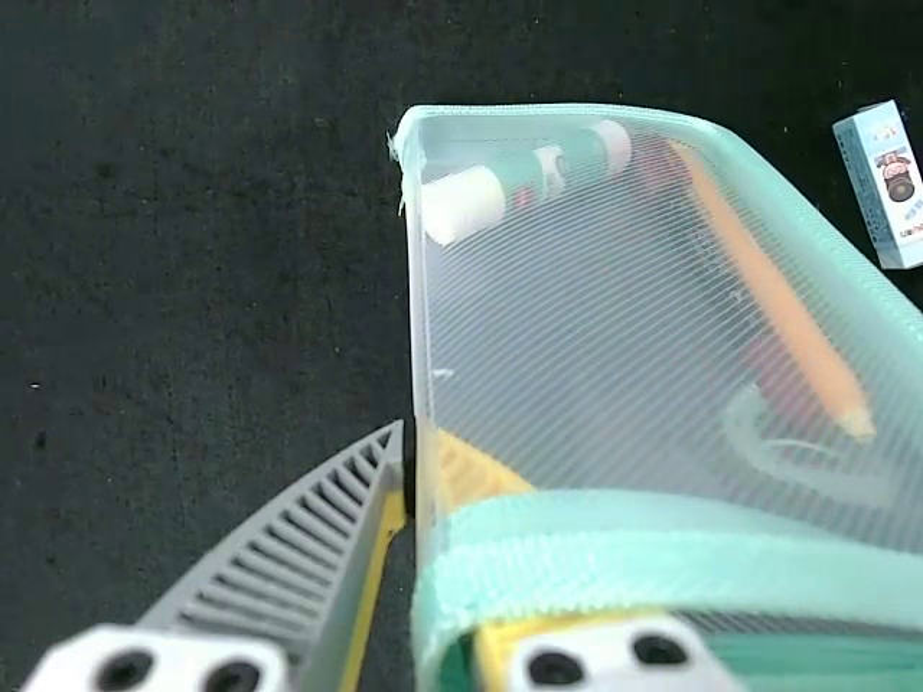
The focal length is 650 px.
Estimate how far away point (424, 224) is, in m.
0.250
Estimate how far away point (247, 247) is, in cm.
27.6
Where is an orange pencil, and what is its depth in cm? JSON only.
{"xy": [779, 310], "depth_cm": 20.5}
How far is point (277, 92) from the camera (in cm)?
26.9
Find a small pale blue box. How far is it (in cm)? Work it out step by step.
Location: (880, 180)
Edge pixels: (862, 110), (916, 266)
Apparent span = √((916 − 862)² + (266 − 110)²) = 165 px
True span ≈ 6.1 cm
Depth = focal length × true span / apparent span = 650 × 6.1 / 165 = 24.0 cm
